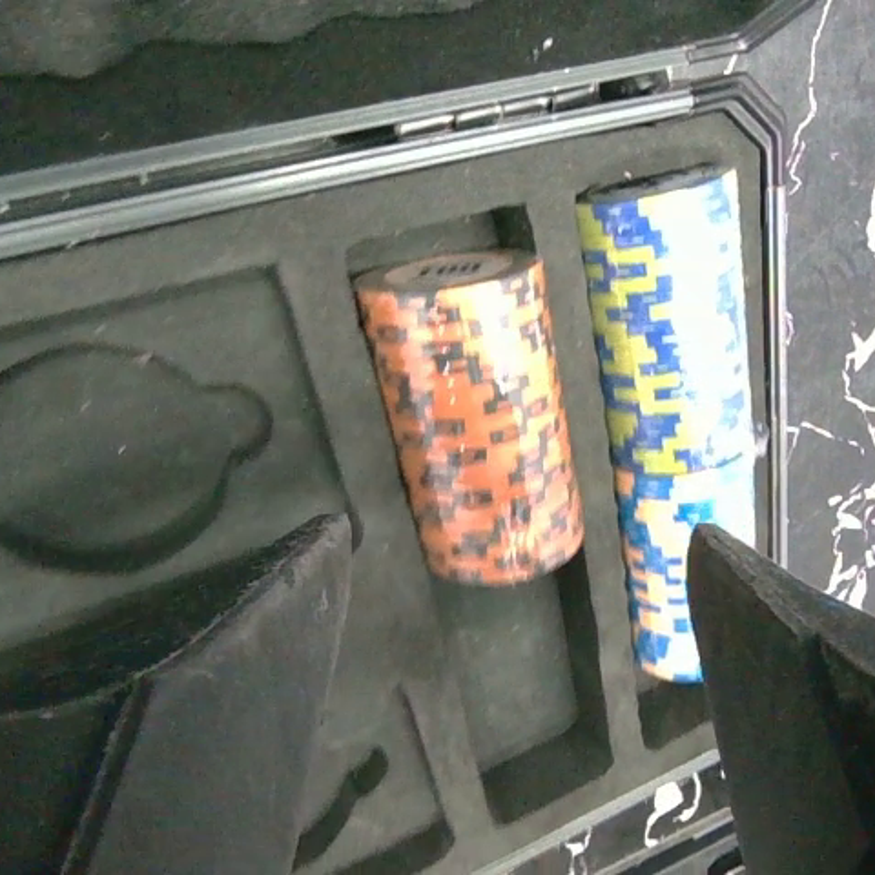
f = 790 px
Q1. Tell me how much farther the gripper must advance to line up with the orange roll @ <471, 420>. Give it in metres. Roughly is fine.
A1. 0.03

